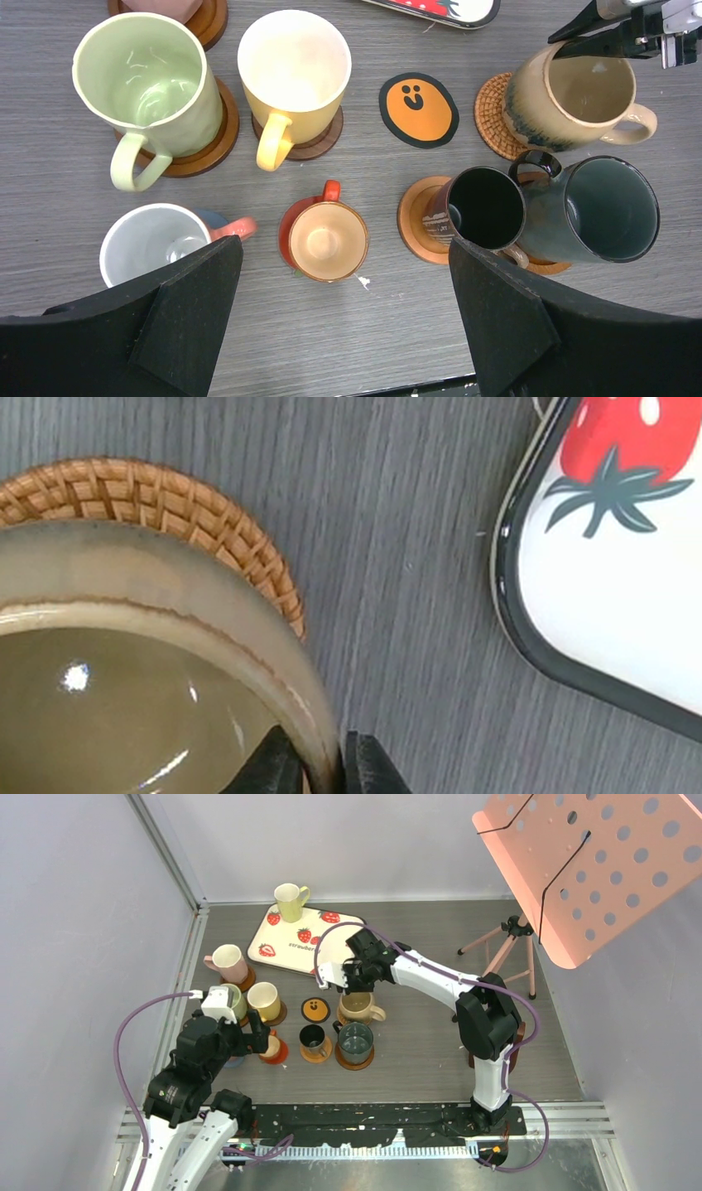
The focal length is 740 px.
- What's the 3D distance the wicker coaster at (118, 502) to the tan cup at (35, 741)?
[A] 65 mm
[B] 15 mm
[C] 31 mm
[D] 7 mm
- [A]
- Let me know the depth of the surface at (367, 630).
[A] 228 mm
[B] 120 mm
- [A]
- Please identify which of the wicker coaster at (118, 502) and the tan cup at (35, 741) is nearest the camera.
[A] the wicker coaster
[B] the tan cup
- [B]
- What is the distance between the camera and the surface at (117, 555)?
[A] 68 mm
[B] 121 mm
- [B]
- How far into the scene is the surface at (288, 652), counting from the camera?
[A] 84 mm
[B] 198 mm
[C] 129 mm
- [C]
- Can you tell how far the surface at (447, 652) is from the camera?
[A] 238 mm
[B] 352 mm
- [A]
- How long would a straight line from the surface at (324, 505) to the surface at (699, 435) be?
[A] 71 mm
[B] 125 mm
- [B]
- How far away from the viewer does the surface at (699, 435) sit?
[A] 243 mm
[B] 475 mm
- [A]
